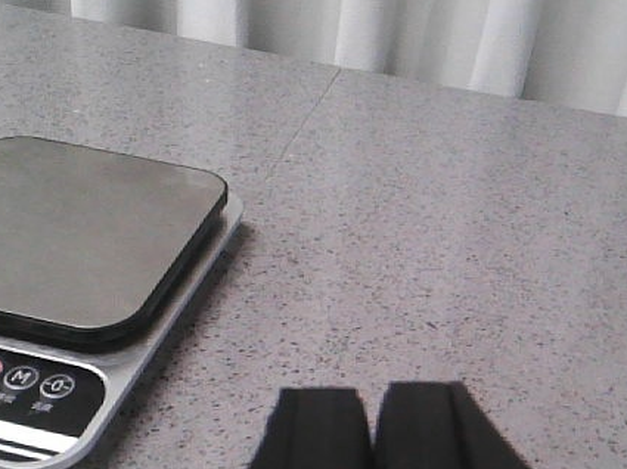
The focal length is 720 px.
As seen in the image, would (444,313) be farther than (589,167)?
No

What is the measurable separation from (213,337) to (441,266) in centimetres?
14.1

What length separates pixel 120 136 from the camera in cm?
51.5

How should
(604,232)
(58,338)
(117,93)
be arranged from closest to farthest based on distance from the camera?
(58,338) < (604,232) < (117,93)

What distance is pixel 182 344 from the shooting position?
1.115 feet

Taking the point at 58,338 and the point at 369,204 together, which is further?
the point at 369,204

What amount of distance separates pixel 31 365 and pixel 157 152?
0.236 metres

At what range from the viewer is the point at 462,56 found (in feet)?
2.180

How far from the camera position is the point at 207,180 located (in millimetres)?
395

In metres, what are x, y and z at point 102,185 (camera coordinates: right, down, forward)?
(-0.108, -0.025, 0.382)

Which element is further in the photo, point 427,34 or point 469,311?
point 427,34

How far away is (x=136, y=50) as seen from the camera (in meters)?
0.661

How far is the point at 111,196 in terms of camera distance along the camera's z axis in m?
0.375

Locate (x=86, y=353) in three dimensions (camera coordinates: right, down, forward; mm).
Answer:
(-91, 48, 297)

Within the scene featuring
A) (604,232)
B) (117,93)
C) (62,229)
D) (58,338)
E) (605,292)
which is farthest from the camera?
(117,93)

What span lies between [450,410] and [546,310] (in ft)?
0.996

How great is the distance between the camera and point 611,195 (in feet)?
1.663

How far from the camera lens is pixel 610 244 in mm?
451

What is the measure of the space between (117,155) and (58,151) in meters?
0.031

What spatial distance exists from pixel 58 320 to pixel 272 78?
390 millimetres

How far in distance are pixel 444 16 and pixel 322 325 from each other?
0.404 meters

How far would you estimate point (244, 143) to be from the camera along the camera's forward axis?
1.720 ft

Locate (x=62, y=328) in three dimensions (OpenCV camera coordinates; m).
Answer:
(-0.098, 0.037, 0.293)
